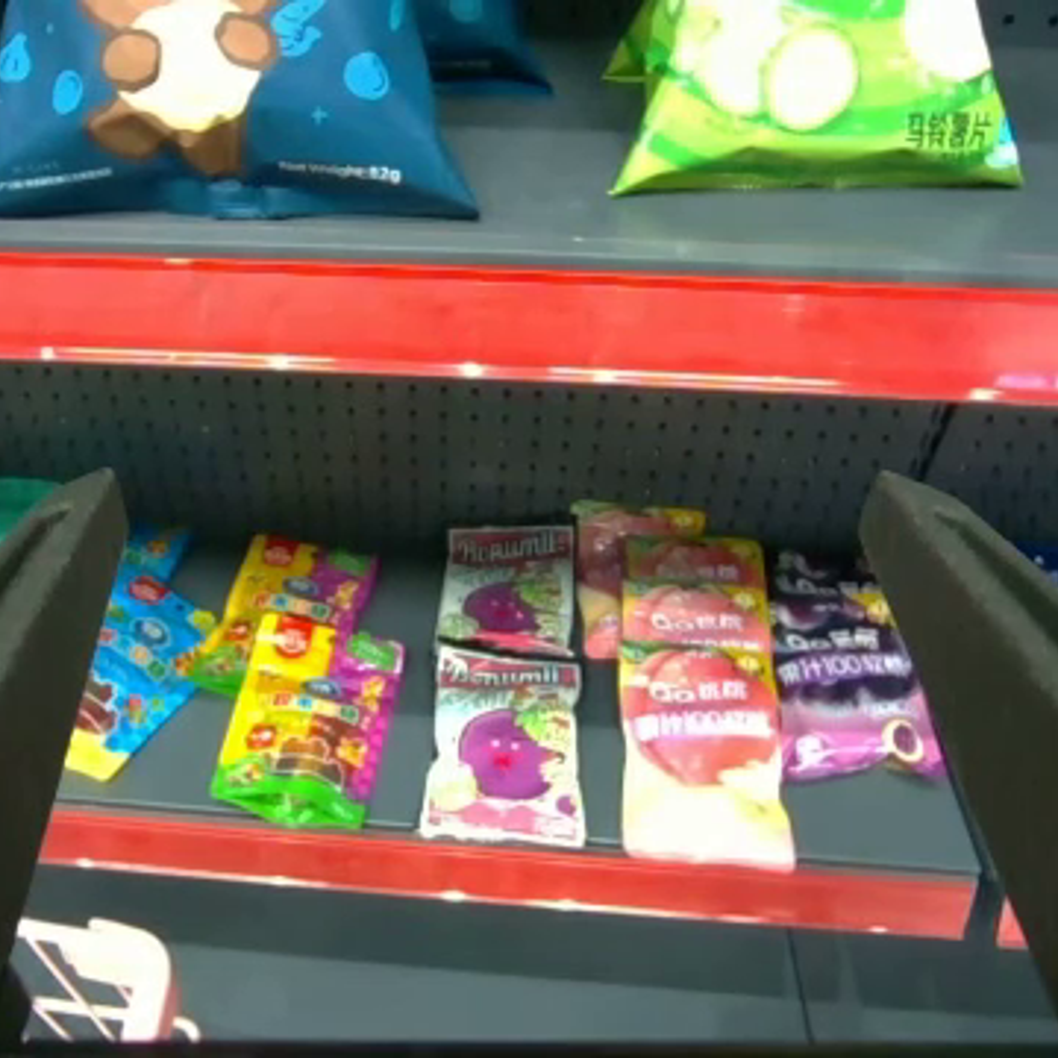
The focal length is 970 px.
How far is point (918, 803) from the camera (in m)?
0.67
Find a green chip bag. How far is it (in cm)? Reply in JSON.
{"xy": [818, 92], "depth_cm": 38.7}
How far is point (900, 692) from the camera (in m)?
0.71
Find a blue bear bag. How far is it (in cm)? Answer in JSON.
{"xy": [210, 107], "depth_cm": 35.8}
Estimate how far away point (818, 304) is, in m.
0.36
